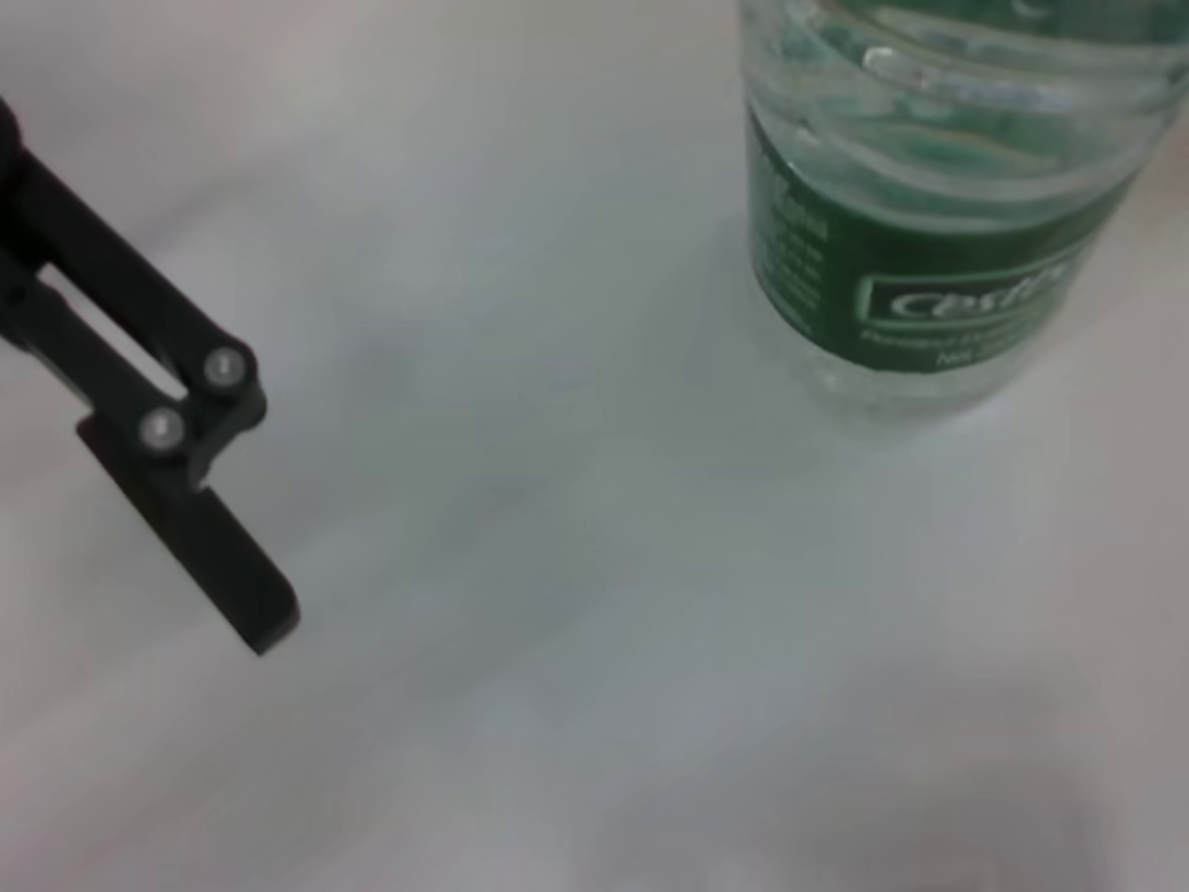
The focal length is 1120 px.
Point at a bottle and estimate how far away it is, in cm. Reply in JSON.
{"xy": [948, 149], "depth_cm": 13.8}
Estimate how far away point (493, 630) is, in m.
0.219
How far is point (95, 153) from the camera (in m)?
0.269
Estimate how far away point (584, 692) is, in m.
0.213
